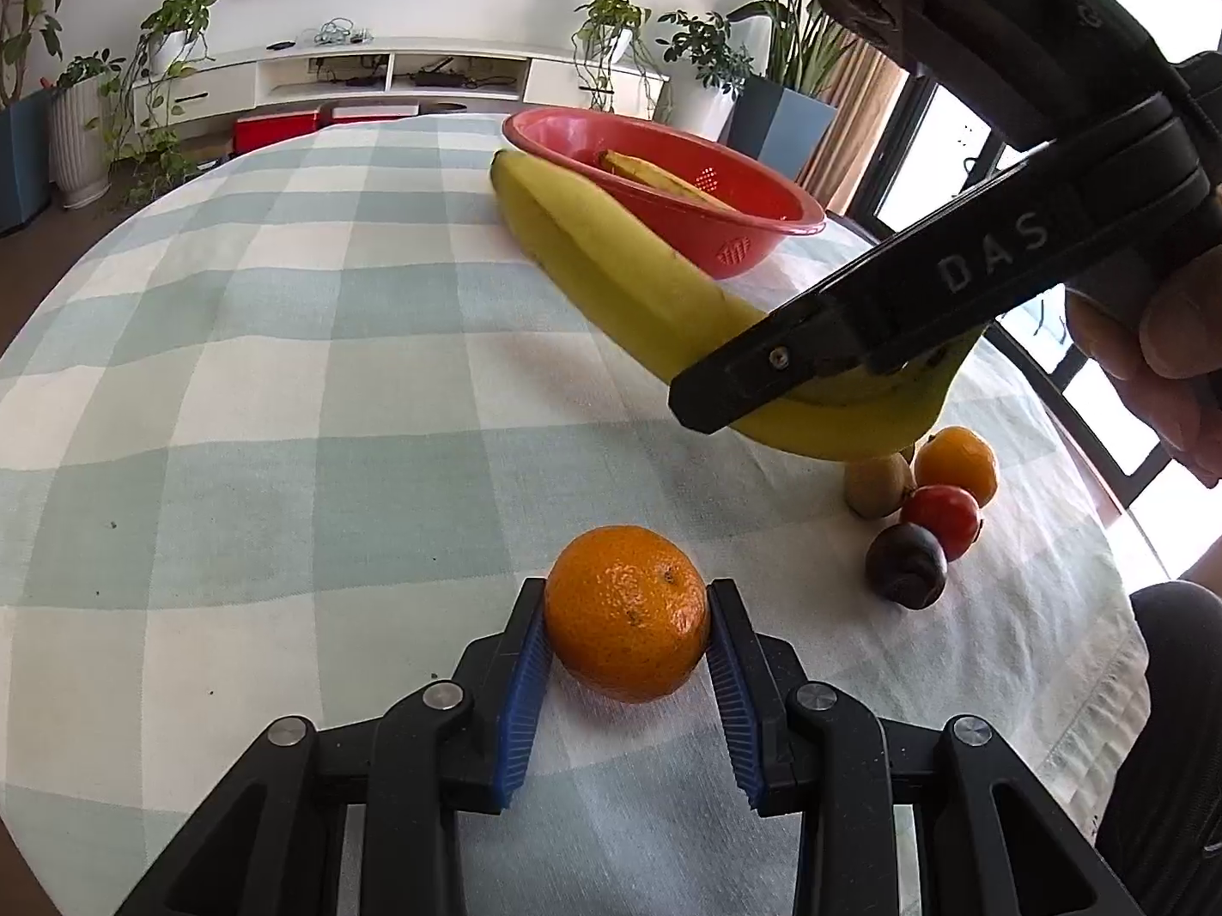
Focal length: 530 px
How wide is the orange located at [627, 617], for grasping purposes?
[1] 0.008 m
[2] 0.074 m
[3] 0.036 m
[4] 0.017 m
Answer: 3
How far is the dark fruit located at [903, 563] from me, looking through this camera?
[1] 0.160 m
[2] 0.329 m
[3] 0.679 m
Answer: 1
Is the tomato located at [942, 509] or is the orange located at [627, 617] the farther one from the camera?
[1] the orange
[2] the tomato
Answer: 2
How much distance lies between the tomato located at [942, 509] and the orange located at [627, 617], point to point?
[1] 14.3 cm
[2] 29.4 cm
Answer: 1
